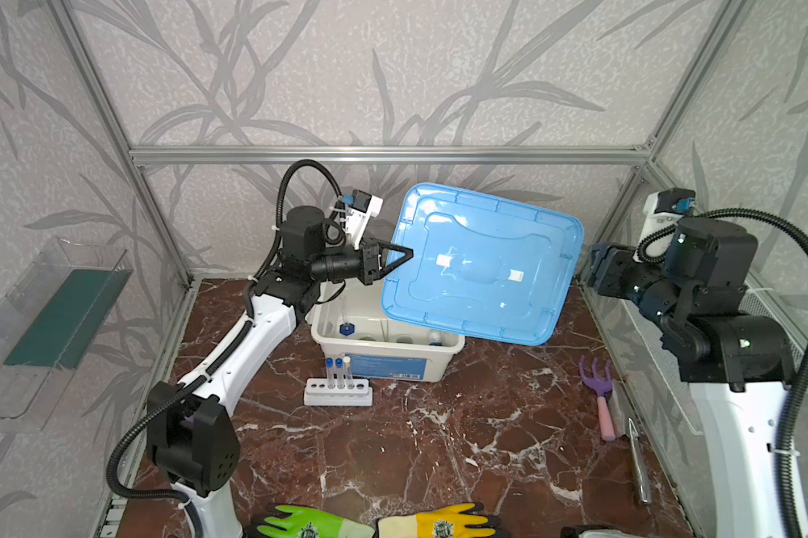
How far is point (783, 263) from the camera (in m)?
0.693
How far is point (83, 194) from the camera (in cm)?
85.4
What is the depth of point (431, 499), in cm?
84.8
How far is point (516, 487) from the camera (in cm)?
86.5
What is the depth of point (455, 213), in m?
0.720
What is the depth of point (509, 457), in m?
0.904
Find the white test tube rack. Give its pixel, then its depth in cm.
(319, 393), 96.7 cm
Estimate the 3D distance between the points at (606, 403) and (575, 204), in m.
0.522
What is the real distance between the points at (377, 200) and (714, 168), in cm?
69.5
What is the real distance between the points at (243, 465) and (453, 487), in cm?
44.5
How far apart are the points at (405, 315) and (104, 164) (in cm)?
74.1
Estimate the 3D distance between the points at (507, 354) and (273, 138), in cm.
77.8
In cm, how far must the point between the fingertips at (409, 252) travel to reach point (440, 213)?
8.5
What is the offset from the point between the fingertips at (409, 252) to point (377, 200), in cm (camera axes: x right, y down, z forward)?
-5.7, -7.6, -5.9
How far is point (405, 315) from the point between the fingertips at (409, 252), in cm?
11.5
